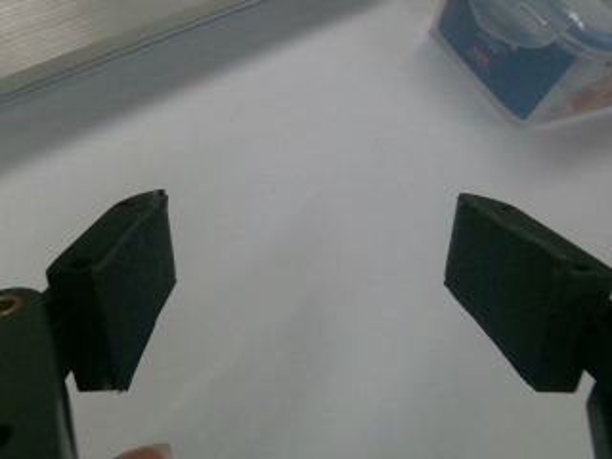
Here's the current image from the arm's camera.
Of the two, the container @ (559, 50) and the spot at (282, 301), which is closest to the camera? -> spot at (282, 301)
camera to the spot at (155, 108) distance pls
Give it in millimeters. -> 227
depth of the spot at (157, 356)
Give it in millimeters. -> 161
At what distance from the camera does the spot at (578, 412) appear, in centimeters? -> 18.1
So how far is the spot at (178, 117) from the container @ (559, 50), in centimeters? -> 21.3
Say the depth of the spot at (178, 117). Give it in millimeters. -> 227
